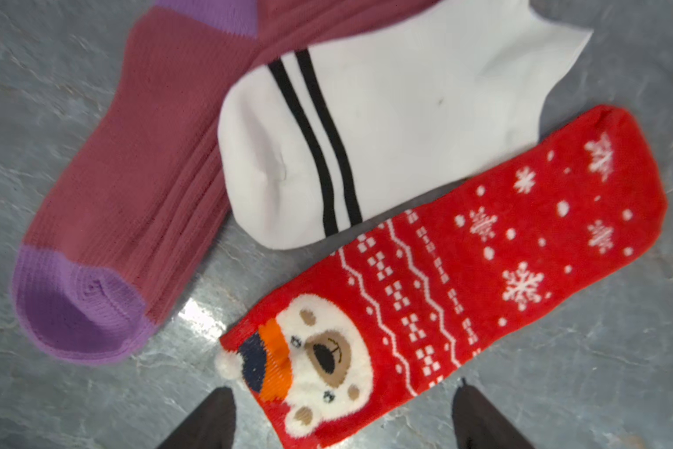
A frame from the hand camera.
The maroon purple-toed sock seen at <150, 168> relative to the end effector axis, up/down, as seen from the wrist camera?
5 cm up

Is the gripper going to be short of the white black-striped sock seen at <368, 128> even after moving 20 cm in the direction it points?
no

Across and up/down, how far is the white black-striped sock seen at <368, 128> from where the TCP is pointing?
2 cm right; 7 cm up

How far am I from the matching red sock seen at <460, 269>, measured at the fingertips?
approx. 9 cm

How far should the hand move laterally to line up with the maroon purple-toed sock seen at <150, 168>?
8 cm left

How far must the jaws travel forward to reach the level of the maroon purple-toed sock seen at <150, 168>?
approx. 7 cm

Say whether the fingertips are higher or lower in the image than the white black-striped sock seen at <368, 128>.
lower

